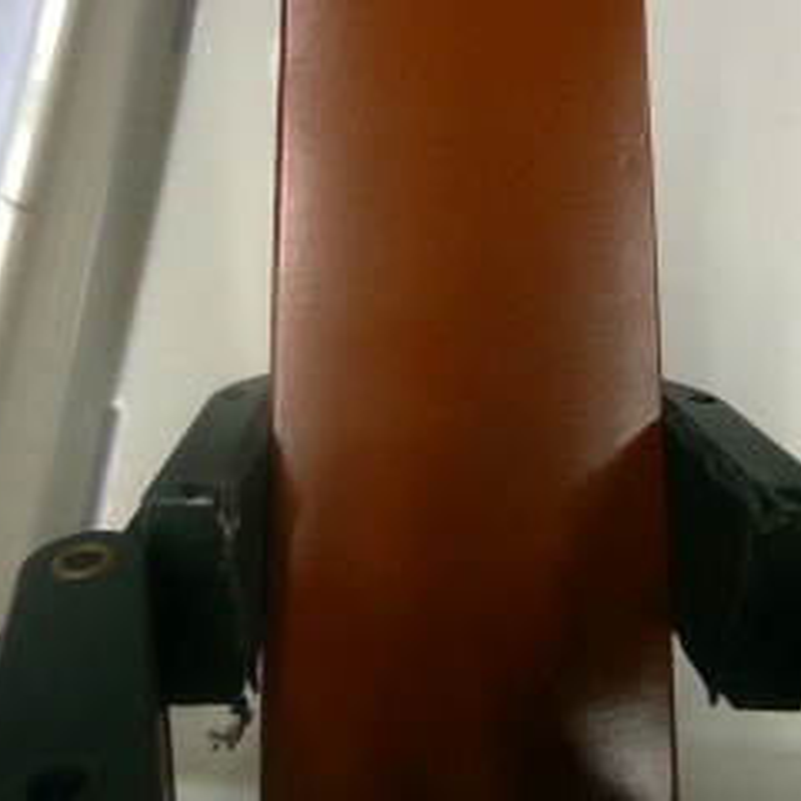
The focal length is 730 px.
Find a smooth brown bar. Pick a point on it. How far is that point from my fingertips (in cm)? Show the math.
Where the fingertips would meet: pixel (443, 442), depth: about 11.2 cm
Smooth brown bar: pixel (468, 662), depth: about 7.3 cm
Forward = object depth - fingertip depth = 7.3 - 11.2 = -3.9 cm
Right of the fingertips: about 0.0 cm
Down from the fingertips: about 2.0 cm
Straight-line distance = sqrt(forward^2 + right^2 + down^2) = sqrt((-3.9)^2 + 0.0^2 + 2.0^2) = 4.4 cm
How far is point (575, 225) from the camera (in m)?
0.079
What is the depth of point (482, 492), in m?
0.075
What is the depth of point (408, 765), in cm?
7.2
